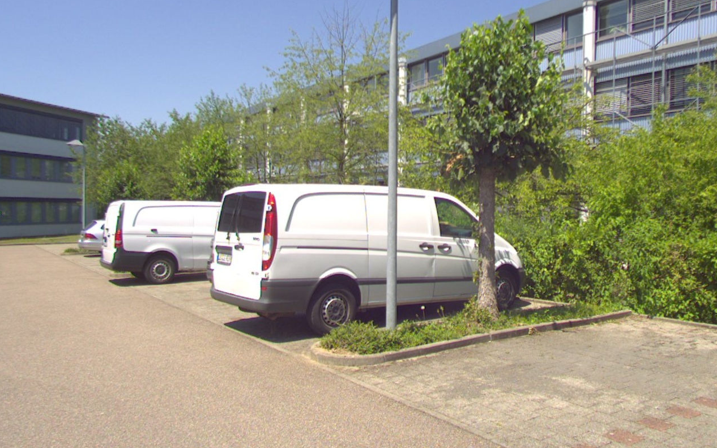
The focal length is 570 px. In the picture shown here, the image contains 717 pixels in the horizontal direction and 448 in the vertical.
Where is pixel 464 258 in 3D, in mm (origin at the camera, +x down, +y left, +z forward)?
(496, -1573, 8296)

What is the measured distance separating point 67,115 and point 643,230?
4795 centimetres

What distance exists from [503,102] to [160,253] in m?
9.28

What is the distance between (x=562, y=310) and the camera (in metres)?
8.15

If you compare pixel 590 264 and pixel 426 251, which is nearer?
pixel 426 251

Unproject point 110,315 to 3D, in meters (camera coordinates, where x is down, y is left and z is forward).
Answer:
(1.39, 3.86, 9.17)

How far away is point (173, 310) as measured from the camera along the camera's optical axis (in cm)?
957

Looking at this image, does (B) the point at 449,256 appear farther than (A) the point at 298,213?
Yes

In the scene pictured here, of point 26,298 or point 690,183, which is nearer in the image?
point 690,183

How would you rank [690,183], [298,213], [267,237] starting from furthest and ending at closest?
[690,183] > [298,213] > [267,237]

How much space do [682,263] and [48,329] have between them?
899cm

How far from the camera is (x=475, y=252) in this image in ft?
27.7

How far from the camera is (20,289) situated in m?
13.0

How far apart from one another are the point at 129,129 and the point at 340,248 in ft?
133

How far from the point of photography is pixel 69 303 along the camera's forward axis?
10614 millimetres

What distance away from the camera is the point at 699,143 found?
915cm

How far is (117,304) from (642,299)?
883 centimetres

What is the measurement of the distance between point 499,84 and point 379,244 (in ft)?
8.15

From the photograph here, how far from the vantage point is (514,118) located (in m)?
6.89

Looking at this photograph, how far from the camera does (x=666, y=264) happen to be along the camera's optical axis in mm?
8163

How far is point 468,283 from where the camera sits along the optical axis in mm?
8387

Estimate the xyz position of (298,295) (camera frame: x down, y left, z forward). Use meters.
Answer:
(0.82, 0.70, 6.71)

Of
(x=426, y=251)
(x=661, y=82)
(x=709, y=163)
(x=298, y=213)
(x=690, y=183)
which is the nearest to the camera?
(x=298, y=213)
